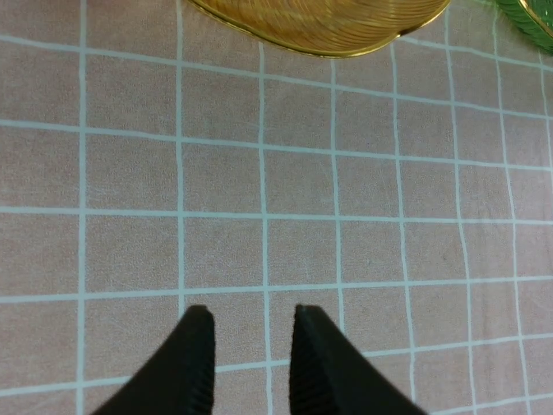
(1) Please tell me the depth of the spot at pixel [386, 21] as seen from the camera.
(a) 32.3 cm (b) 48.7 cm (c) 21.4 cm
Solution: (a)
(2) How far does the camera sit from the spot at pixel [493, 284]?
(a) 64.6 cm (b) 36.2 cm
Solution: (b)
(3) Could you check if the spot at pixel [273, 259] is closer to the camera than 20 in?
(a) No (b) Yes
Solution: (b)
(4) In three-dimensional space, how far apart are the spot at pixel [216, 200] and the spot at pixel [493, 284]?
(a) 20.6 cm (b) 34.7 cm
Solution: (a)
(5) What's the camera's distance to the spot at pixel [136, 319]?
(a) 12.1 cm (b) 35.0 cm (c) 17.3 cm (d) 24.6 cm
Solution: (d)
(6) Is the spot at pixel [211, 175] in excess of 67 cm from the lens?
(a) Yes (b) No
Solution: (b)
